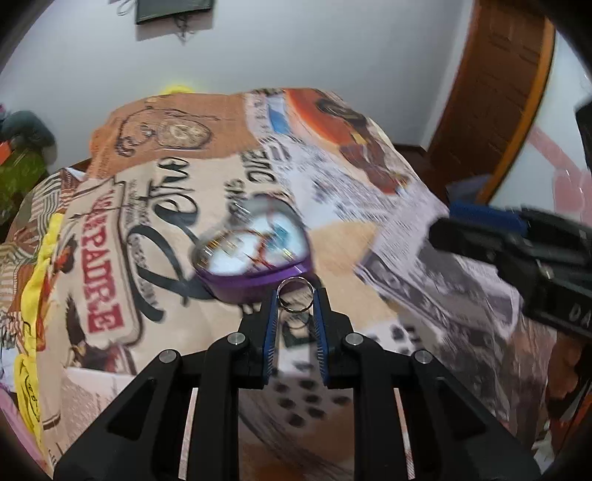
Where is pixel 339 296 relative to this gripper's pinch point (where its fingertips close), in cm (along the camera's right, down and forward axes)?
(3.3, 1.0, 4.0)

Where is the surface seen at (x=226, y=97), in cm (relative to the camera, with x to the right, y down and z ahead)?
(-21.0, -41.9, 55.9)

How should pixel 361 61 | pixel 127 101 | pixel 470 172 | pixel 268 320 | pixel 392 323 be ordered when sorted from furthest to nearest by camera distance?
1. pixel 470 172
2. pixel 361 61
3. pixel 127 101
4. pixel 392 323
5. pixel 268 320

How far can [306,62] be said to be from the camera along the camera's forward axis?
105.2 centimetres

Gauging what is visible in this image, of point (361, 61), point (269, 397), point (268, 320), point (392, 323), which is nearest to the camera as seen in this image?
point (268, 320)

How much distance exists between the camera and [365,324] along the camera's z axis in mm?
157

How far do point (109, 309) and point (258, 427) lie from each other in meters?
0.163

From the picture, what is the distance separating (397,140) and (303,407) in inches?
84.01

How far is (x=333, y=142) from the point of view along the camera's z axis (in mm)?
521

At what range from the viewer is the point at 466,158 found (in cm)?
142.1

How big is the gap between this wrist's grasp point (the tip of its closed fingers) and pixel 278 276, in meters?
0.031

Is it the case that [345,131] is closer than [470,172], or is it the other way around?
[345,131]

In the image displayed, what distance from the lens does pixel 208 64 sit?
881mm

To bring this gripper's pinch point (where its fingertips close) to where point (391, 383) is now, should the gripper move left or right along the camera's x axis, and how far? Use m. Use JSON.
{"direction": "right", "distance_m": 0.029}

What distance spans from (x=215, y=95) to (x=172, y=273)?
1.936ft

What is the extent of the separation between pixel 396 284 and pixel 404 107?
190.1 cm

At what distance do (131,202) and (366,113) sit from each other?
1.696 meters

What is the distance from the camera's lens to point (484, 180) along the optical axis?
1121 millimetres

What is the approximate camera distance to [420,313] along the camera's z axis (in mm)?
167

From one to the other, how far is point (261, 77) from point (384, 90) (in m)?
0.921

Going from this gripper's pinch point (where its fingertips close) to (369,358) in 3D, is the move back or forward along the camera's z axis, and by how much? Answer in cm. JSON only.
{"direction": "back", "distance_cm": 6.4}

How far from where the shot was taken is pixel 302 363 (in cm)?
13.3

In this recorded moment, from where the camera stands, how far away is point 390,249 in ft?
0.746

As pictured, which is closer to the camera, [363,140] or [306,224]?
[306,224]

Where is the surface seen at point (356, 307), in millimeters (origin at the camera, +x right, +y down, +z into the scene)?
(46, 53, 166)

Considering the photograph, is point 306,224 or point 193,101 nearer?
point 306,224

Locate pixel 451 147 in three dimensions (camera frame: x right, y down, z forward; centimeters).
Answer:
(135.4, -79.7, 153.8)
